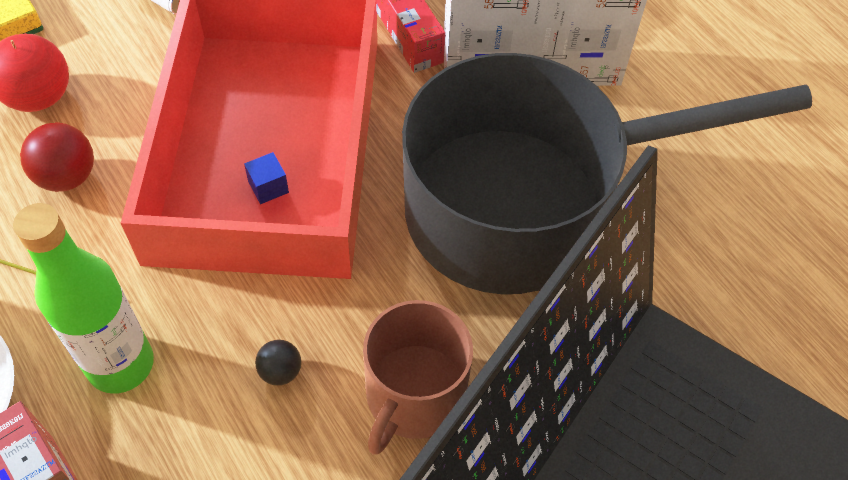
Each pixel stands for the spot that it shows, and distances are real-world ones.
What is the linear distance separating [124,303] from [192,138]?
0.877 ft

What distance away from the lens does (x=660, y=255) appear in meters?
0.919

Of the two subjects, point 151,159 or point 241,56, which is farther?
point 241,56

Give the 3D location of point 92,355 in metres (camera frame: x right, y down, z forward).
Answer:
(-0.266, 0.093, 0.764)

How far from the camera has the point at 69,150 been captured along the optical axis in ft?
2.938

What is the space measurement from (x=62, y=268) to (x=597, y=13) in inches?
21.91

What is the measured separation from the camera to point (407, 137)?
0.868 meters

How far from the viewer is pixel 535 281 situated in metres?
0.876

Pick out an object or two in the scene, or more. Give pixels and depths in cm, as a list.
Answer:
- cube [266, 178]: 91.4 cm
- mug [415, 367]: 84.6 cm

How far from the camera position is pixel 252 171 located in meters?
0.918

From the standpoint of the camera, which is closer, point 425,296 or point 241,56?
point 425,296

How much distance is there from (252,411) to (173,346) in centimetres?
9.8

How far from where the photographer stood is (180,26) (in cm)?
95.9

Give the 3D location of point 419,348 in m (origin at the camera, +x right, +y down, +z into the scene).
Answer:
(-0.004, 0.098, 0.856)

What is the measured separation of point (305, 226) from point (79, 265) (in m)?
0.208

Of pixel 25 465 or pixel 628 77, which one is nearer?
pixel 25 465

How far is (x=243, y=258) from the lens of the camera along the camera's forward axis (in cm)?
87.5

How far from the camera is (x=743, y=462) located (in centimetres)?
79.9
